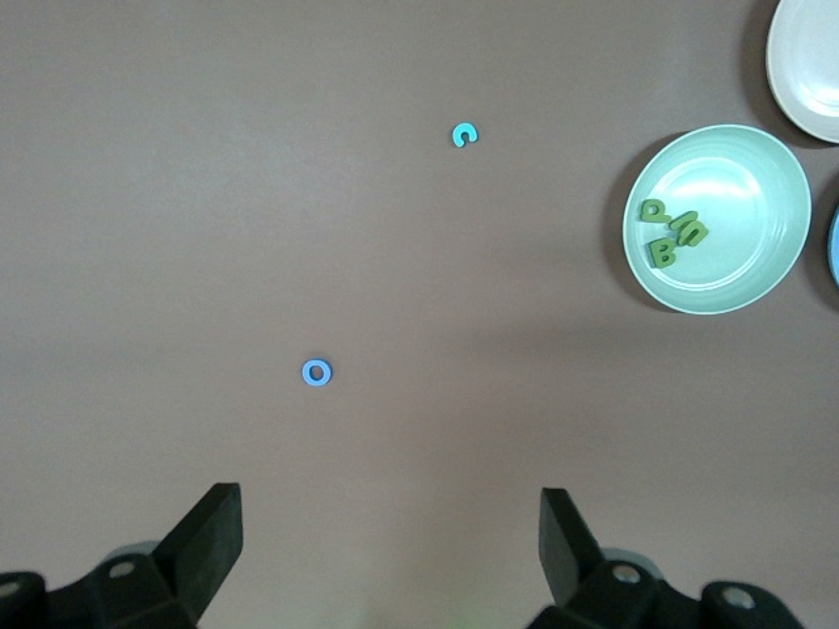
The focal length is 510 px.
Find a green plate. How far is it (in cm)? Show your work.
Position in the image: (729, 173)
Edges: (646, 289), (787, 149)
Apparent span = √((787 − 646)² + (289 − 149)²) = 199 px
Actual span ≈ 19.7 cm
Distance from the camera = focal length × actual span / apparent span = 510 × 19.7 / 199 = 50.5 cm
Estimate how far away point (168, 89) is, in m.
0.527
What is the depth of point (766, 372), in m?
0.592
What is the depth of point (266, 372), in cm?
59.4
